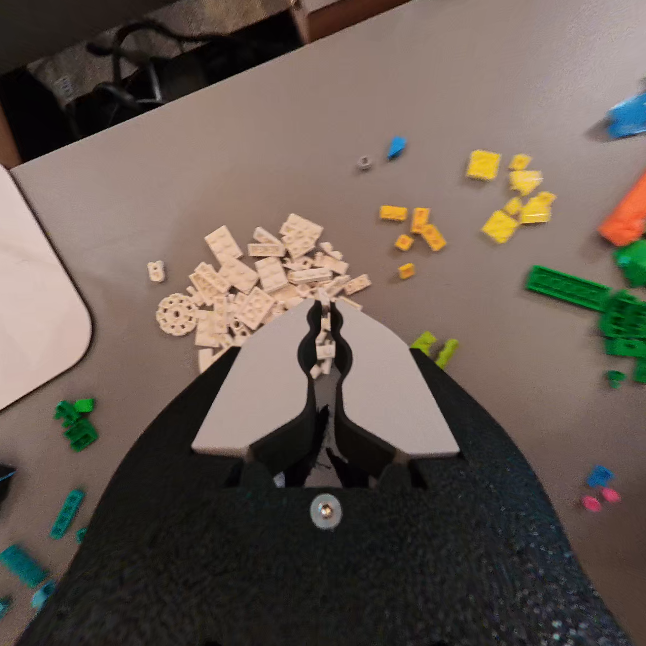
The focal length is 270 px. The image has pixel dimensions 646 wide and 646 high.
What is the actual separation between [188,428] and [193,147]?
20.2cm

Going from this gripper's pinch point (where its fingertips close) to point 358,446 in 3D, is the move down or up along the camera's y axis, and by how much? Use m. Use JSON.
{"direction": "down", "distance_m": 0.041}

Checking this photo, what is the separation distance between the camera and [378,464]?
69 millimetres

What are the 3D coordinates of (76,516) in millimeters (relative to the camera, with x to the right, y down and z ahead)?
(-170, 133, 186)

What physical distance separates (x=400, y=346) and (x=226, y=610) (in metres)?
0.078

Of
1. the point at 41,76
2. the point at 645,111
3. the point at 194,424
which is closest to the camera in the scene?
the point at 194,424

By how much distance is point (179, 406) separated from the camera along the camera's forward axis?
0.073m

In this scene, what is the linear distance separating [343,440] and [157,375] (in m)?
0.165

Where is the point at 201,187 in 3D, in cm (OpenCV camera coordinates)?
(-8.5, -9.5, 19.0)

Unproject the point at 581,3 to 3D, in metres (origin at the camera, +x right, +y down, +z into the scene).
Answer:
(0.176, -0.217, 0.184)

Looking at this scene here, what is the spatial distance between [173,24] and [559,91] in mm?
316

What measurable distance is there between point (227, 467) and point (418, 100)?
24.0cm

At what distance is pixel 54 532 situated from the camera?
182 mm

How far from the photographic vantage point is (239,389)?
0.259 ft

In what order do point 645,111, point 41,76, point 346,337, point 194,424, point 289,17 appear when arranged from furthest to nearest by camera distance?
1. point 41,76
2. point 289,17
3. point 645,111
4. point 346,337
5. point 194,424

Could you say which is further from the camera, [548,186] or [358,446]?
[548,186]

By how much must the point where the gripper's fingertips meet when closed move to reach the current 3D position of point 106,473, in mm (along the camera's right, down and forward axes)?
(-149, 113, 43)

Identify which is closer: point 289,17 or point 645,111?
point 645,111

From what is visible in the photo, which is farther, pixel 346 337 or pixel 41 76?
pixel 41 76

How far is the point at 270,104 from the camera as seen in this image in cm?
19.0

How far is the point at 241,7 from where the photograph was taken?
0.222 metres

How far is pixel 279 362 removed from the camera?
0.290ft

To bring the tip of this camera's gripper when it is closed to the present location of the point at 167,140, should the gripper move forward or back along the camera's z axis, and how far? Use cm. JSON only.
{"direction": "forward", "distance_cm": 4.7}

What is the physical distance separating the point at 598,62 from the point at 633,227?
0.117 metres

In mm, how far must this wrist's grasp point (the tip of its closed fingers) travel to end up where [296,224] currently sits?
71

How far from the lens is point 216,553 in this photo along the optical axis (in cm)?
4.4

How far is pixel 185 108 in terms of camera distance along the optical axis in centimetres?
19.1
